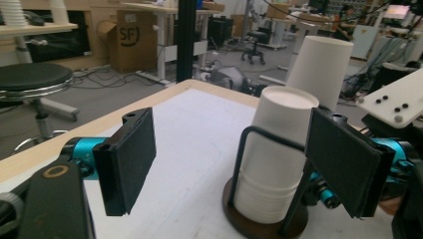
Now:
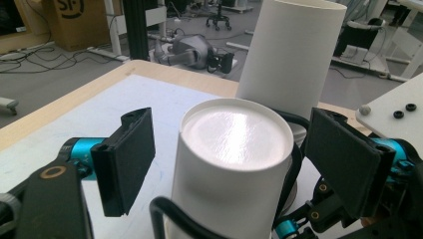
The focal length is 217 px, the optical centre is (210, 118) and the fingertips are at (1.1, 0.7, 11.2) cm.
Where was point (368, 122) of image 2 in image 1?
[363, 107]
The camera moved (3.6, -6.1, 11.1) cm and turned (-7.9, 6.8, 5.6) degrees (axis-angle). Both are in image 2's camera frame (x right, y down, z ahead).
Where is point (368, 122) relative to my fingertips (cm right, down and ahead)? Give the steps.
Match in image 1: (363, 107)
Lens distortion: small
Corrected for the turn = (363, 107) rotated by (7.9, -6.8, -5.6) degrees = (327, 65)
Disparity in y = 65 − 122 = -57 px
Pixels from centre = 65 − 118 = -53 px
Depth = (focal length × move down − pixels from centre × move ahead) ÷ disparity = (217 × (-6.1) − (-53) × 11.1) ÷ (-57) = (-1323.7 − (-588.3)) ÷ (-57) = -735.4 ÷ (-57) = 12.9 cm
Right of the camera = (x − centre x) × depth ÷ focal length = (368 − 210) × 12.9 ÷ 217 = 9.4 cm
Down from the camera = (y − centre y) × depth ÷ focal length = (122 − 118) × 12.9 ÷ 217 = 0.2 cm
From the fingertips = (right, down, depth) − fingertips = (9.4, 0.2, 12.9) − (1.1, 0.7, 11.2) = (8.3, -0.5, 1.7) cm
Between the fingers? no
